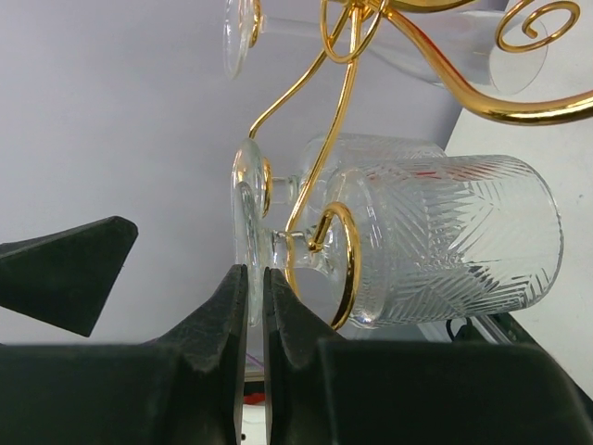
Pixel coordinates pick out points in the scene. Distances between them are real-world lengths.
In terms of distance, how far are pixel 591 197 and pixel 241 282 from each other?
400 millimetres

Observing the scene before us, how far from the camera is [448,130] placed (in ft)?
1.913

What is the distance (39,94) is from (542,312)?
1.932ft

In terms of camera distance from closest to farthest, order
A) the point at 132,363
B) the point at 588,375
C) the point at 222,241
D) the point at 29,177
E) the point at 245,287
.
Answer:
1. the point at 132,363
2. the point at 245,287
3. the point at 588,375
4. the point at 29,177
5. the point at 222,241

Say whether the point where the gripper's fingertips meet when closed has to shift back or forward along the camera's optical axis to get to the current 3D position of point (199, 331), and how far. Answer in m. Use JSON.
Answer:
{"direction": "back", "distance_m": 0.066}

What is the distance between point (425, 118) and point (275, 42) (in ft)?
0.782

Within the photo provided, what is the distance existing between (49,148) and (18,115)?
48 mm

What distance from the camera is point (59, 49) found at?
1.324 ft

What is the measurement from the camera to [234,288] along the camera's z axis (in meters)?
0.114

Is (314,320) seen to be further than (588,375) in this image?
No

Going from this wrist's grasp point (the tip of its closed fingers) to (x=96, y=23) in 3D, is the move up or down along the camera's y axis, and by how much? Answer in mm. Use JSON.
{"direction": "up", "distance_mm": 226}

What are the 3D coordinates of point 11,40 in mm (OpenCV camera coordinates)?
(-293, -188, 387)

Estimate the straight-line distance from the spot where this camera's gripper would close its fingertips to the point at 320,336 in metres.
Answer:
0.067

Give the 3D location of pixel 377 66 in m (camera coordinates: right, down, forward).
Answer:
(0.101, -0.195, 0.512)

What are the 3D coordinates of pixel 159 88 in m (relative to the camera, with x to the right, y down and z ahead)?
(-0.159, -0.156, 0.455)

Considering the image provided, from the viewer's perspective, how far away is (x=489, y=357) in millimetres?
34

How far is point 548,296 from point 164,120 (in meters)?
0.464

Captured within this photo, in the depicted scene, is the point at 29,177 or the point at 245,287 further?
the point at 29,177

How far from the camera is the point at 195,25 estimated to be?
432mm

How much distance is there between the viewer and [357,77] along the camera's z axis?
0.512 meters

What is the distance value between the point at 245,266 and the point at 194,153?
39.9 cm

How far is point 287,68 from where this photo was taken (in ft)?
1.582

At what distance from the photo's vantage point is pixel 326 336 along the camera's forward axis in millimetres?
86

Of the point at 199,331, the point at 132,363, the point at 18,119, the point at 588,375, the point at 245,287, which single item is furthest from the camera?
the point at 18,119

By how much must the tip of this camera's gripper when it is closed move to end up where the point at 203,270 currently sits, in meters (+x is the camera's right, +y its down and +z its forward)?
(-0.128, 0.056, 0.461)

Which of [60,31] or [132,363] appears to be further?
[60,31]

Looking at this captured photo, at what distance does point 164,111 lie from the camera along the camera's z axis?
47.0 cm
